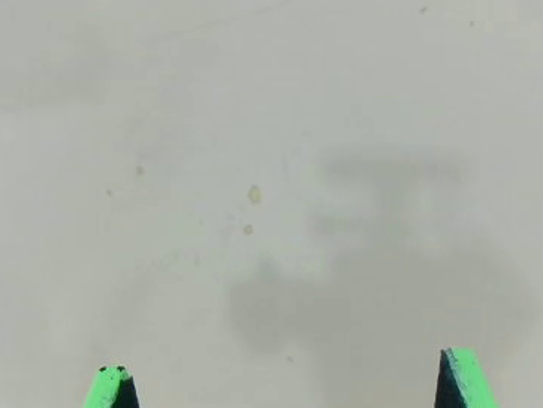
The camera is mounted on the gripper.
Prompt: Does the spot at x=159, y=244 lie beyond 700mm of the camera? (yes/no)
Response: No

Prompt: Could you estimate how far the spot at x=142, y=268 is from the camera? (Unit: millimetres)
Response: It's roughly 353mm from the lens.

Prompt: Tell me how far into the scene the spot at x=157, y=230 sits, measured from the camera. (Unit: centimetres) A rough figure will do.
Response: Close to 35cm.

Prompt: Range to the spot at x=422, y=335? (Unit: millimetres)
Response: 340mm, roughly.

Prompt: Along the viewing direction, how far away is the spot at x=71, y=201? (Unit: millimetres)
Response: The depth is 357mm.

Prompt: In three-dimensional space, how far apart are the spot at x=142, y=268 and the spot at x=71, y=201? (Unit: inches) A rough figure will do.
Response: roughly 3in

